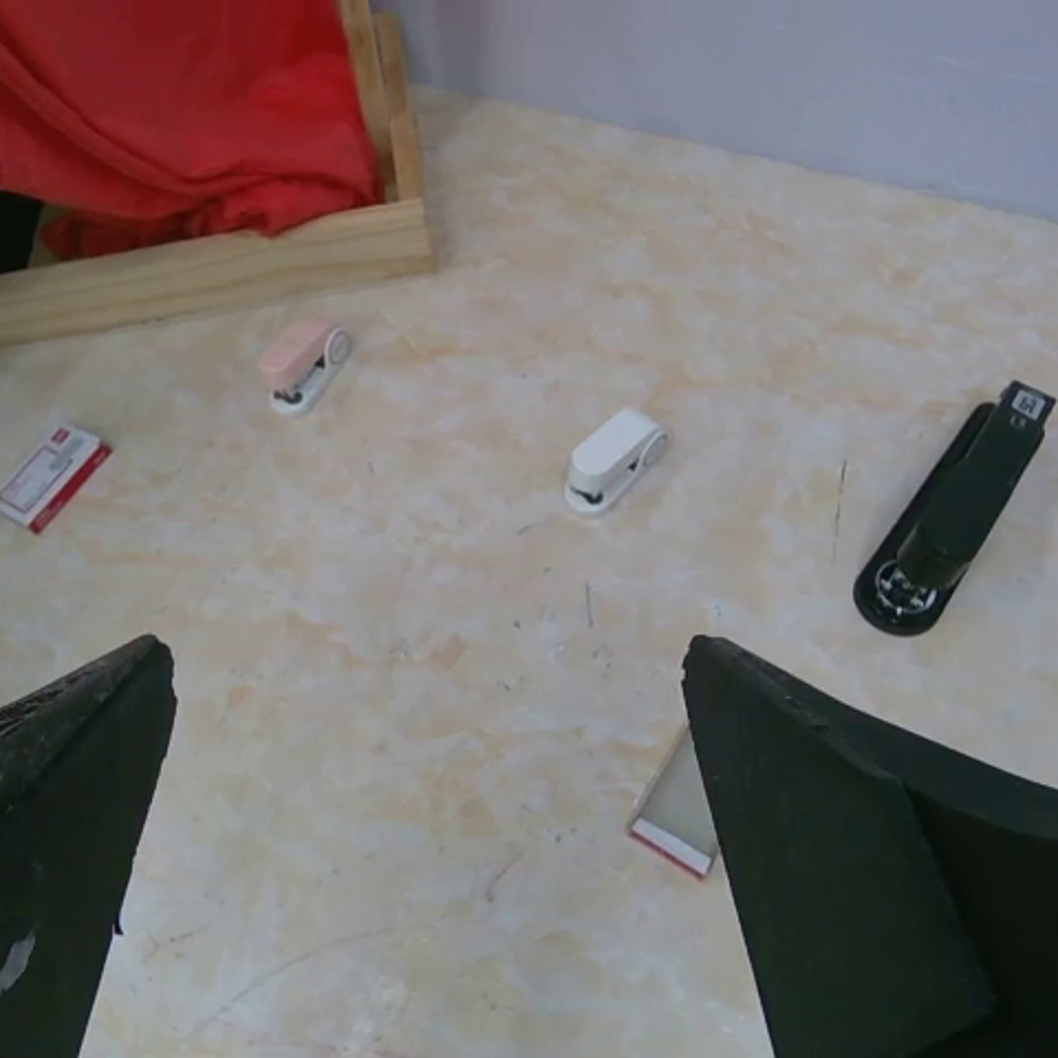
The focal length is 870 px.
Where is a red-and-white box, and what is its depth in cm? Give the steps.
Position in the image: (71, 452)
Opposite edges: (12, 519), (87, 435)
Size in the image = sqrt((87 - 12)**2 + (519 - 435)**2) = 113 px
True size ~ 6.6 cm
Depth = focal length * true size / size in the image = 870 * 6.6 / 113 = 50.8 cm
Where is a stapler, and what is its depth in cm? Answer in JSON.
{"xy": [913, 571], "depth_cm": 39.4}
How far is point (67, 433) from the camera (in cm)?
53.3
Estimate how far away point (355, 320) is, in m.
0.569
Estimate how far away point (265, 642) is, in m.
0.462
